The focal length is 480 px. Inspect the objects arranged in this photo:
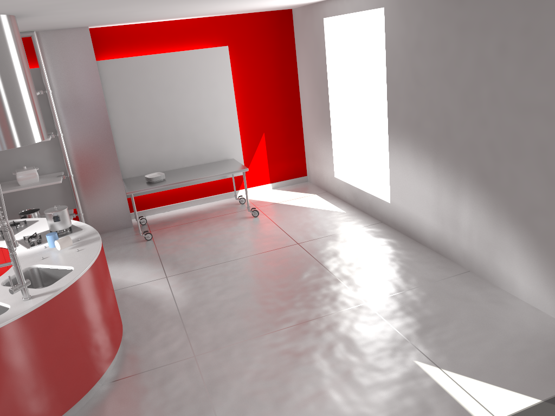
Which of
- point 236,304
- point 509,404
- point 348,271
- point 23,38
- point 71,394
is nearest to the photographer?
point 509,404

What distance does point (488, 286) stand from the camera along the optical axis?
165 inches

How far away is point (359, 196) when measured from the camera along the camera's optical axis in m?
6.21

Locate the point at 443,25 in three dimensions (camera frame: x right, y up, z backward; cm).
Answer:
(142, 156, -410)

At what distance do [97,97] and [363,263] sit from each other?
12.6 feet

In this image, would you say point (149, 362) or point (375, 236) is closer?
point (149, 362)

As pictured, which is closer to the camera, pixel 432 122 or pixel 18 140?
pixel 18 140

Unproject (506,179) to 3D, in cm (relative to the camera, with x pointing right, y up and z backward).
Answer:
(182, 23, -381)

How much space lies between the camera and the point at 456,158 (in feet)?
14.2

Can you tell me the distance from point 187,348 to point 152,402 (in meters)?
0.60

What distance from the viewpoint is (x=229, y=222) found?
251 inches

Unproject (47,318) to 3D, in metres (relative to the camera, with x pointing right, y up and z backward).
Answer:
(-1.41, -0.68, -2.95)

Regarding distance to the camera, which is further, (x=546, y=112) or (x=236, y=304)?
(x=236, y=304)

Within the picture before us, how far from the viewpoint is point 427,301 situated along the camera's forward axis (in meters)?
4.05

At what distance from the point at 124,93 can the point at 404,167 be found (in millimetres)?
3621

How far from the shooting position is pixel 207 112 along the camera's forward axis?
661 centimetres

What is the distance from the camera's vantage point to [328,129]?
21.9ft

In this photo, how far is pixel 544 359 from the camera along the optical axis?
3.23 metres

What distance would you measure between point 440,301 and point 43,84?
201 inches

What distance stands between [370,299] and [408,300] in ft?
1.06

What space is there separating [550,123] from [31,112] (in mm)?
3840

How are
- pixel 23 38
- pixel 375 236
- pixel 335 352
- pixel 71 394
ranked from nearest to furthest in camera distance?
1. pixel 71 394
2. pixel 335 352
3. pixel 375 236
4. pixel 23 38

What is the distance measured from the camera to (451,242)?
4632mm
